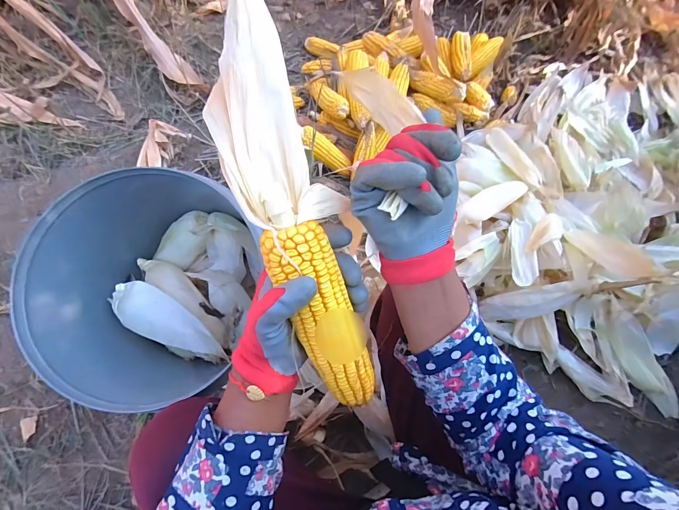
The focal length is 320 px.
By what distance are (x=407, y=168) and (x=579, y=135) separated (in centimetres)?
99.4

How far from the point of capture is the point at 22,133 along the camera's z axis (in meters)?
0.88

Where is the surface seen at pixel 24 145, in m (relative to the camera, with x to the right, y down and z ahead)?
(-0.838, -0.293, 0.861)

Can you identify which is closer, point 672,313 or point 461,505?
point 461,505

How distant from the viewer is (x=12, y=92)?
926 millimetres

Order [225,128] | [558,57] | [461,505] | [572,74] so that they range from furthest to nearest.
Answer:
1. [558,57]
2. [572,74]
3. [461,505]
4. [225,128]

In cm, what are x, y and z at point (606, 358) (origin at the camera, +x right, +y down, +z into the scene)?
(59.1, 22.9, 71.5)

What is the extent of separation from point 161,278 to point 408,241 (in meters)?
0.49

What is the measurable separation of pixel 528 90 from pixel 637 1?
2.057ft

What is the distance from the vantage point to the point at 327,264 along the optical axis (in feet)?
0.84

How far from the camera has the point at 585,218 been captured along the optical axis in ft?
2.46

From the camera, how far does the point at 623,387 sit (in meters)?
0.69

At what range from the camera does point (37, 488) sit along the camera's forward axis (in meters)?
0.66

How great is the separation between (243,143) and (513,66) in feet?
4.05

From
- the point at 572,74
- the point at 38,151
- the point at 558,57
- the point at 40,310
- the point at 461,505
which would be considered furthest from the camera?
the point at 558,57

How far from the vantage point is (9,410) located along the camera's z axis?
2.274 feet

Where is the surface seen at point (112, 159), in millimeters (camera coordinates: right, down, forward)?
(-626, -263, 891)

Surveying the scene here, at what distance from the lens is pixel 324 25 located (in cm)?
111.3

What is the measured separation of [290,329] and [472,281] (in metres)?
0.54

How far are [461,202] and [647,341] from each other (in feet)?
1.68

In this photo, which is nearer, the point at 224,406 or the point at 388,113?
the point at 224,406

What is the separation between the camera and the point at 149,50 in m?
0.94

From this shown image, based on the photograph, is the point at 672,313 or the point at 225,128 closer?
the point at 225,128
